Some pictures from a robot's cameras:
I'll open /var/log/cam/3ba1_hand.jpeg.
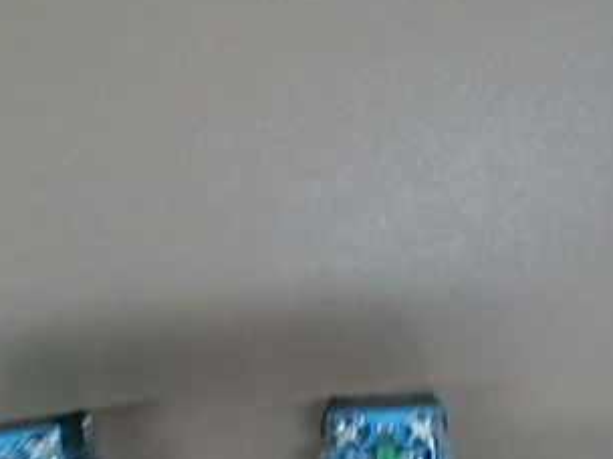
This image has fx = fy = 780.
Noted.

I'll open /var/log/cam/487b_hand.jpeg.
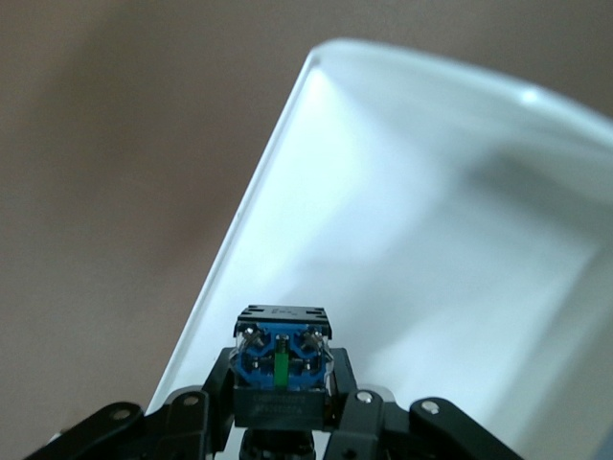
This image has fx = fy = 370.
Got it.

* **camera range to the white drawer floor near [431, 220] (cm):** 28.9
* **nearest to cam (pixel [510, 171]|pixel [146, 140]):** pixel [510, 171]
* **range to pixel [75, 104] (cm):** 37.5
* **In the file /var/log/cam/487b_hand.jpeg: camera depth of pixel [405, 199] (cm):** 29.0
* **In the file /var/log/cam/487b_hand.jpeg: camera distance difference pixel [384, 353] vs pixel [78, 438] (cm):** 18.4
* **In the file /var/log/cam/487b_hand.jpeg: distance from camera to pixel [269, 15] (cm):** 36.1
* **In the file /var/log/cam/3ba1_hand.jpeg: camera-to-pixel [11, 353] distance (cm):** 24.6
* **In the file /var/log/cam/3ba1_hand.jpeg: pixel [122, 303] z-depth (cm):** 24.5
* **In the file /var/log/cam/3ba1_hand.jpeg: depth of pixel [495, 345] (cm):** 24.0
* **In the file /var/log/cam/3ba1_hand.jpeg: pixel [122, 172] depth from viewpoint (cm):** 24.7
